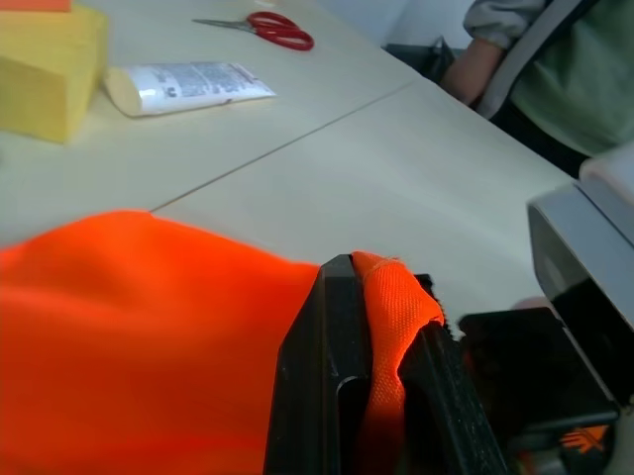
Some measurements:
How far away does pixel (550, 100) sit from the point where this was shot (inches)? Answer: Pixel (550, 100) sits about 27.4 inches away.
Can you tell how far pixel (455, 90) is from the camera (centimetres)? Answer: About 75.1 centimetres.
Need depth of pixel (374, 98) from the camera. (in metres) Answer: The camera is 0.506 metres from pixel (374, 98).
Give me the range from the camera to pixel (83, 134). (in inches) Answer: About 10.0 inches from the camera.
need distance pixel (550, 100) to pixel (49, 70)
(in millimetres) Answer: Approximately 764 millimetres.
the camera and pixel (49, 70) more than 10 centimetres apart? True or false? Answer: True.
